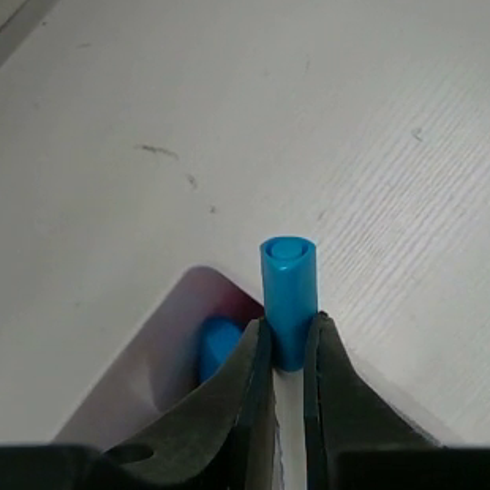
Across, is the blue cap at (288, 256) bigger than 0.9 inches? no
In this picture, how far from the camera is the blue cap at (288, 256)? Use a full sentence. In camera coordinates, the blue cap at (288, 256) has a depth of 5.4 inches.
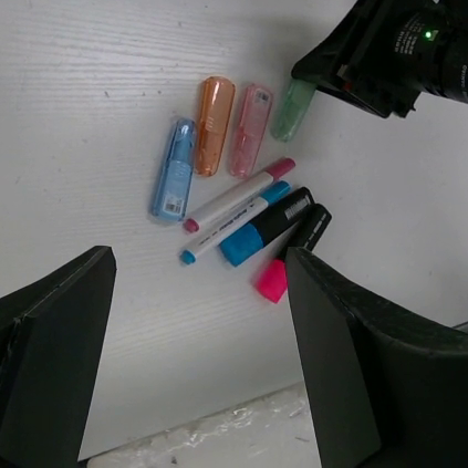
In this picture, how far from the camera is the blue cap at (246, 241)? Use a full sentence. In camera coordinates, the blue cap at (246, 241) has a depth of 14.8 inches.
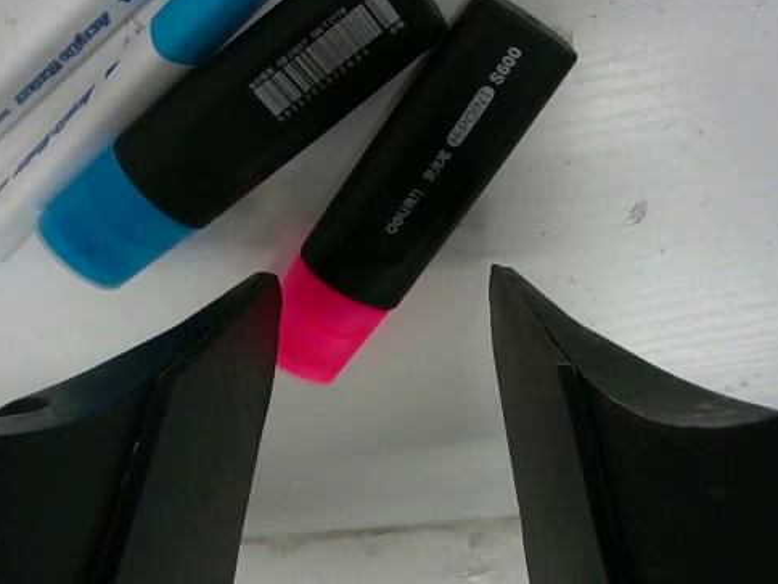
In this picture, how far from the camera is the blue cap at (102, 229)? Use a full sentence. In camera coordinates, the blue cap at (102, 229) has a depth of 5.8 inches.
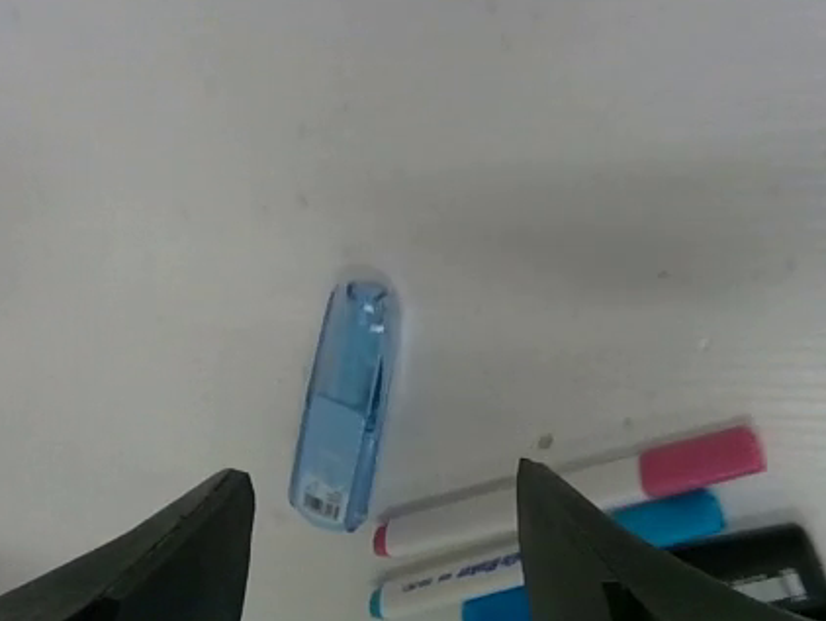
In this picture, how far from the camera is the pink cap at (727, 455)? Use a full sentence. In camera coordinates, the pink cap at (727, 455) has a depth of 7.8 inches.
